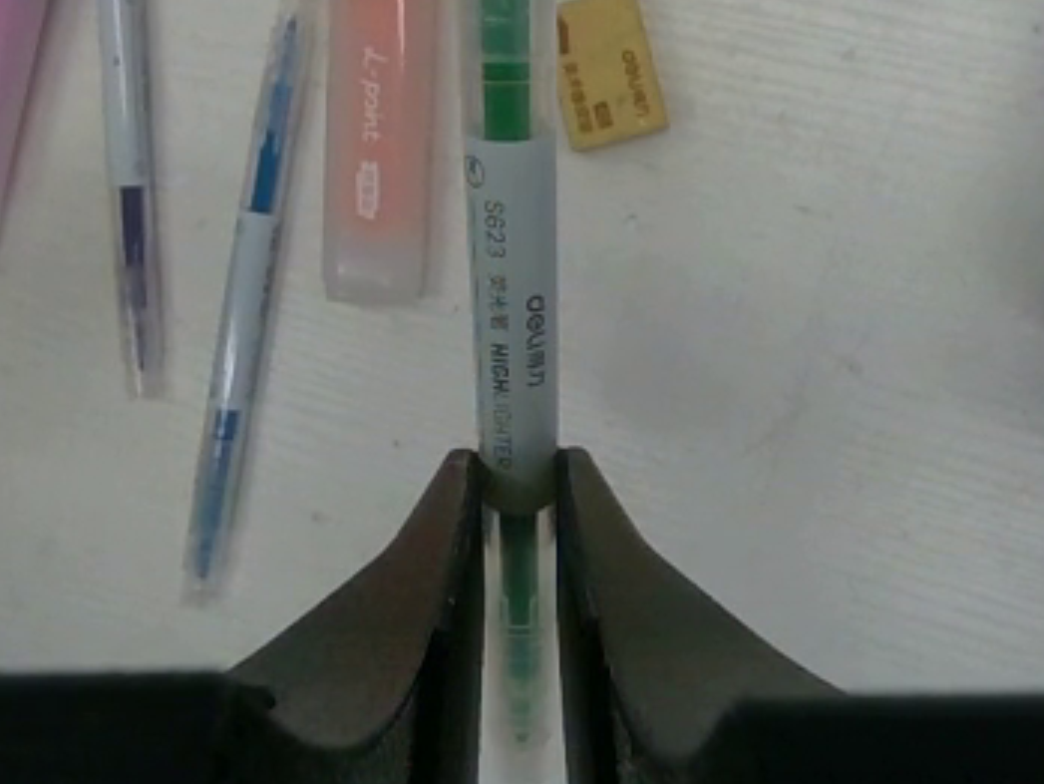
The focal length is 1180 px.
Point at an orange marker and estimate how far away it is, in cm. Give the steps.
Position in the image: (381, 25)
Edge pixels: (328, 39), (442, 41)
Apparent size = √((442 - 328)² + (41 - 39)²) = 114 px
Actual size ≈ 2.6 cm
Distance from the camera = focal length · actual size / apparent size = 1180 · 2.6 / 114 = 26.9 cm
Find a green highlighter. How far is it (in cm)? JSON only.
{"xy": [504, 82], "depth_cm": 11.6}
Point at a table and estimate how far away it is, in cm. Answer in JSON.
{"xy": [898, 324], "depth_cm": 26.4}
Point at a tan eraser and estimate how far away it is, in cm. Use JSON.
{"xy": [605, 67], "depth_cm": 25.4}
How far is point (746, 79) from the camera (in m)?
0.262
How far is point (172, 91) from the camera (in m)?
0.283
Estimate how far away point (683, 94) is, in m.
0.265
